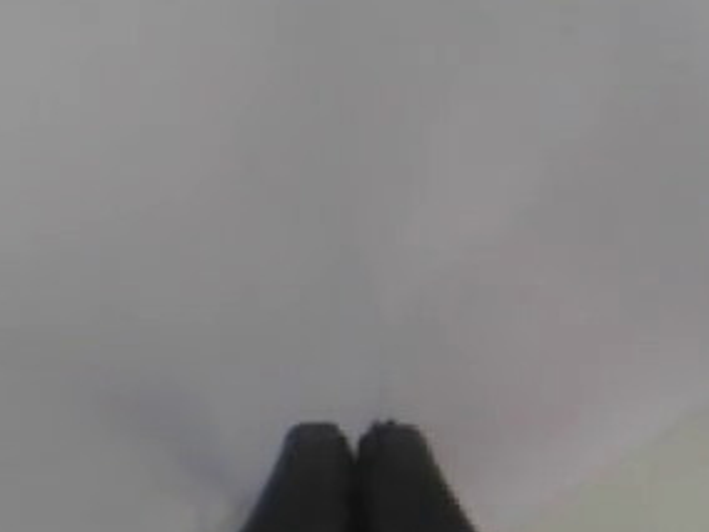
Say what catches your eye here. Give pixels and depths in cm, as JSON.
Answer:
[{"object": "paper", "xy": [293, 21], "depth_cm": 12.7}]

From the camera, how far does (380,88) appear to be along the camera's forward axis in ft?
0.430

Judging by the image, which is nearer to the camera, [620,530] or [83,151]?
[83,151]

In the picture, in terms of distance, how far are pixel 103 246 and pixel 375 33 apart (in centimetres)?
3.6

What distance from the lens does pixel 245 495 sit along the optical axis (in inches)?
5.34

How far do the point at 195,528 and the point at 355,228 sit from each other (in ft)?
0.120

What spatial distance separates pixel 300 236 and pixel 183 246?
1.3 cm

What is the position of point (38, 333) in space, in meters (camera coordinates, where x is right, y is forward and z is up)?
(-0.032, 0.125, -0.007)

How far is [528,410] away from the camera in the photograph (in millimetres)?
144

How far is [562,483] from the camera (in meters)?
0.147

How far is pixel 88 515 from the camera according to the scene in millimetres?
131

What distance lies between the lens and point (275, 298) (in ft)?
0.434

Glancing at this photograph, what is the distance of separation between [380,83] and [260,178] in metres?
0.017

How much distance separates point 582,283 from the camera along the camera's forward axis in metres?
0.143

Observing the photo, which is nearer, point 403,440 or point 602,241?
point 403,440

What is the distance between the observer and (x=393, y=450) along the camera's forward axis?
110 mm

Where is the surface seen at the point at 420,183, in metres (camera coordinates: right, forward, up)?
(0.007, 0.135, 0.009)
